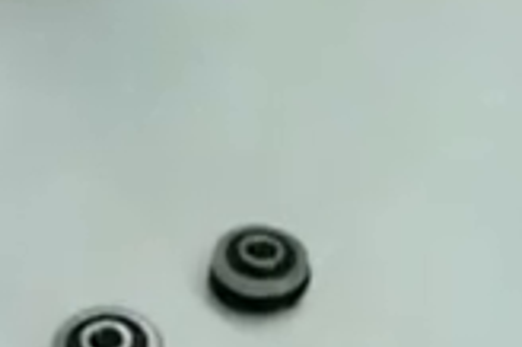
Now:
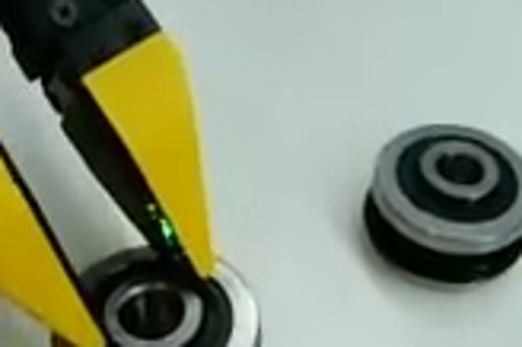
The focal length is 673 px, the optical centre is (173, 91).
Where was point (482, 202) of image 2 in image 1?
[276, 267]
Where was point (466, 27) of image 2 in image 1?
[270, 149]
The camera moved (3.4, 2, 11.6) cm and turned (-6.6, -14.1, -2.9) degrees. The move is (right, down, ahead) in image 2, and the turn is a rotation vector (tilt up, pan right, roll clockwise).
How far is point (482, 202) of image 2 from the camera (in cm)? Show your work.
In image 1: (276, 267)
Lens distortion: too large to triangulate
Estimated depth ≈ 14.3 cm
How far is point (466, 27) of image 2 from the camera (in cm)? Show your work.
In image 1: (270, 149)
Lens distortion: too large to triangulate
Estimated depth ≈ 24.0 cm
